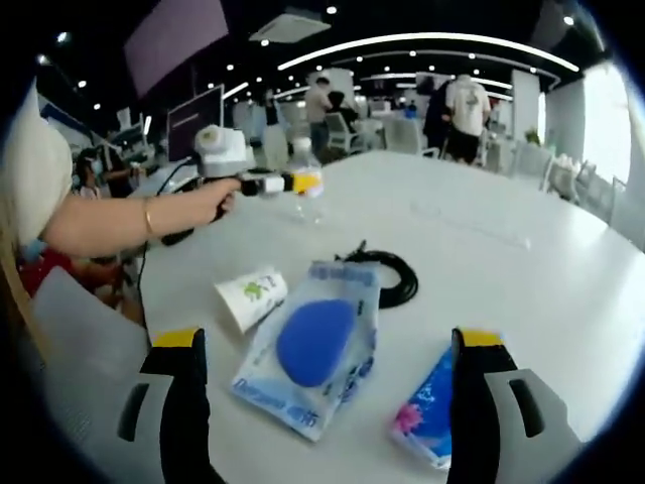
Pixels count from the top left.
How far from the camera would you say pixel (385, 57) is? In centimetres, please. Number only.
364.3
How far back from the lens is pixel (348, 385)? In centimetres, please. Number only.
16.4
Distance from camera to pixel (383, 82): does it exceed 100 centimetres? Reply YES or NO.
YES
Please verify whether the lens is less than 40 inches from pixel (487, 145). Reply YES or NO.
NO
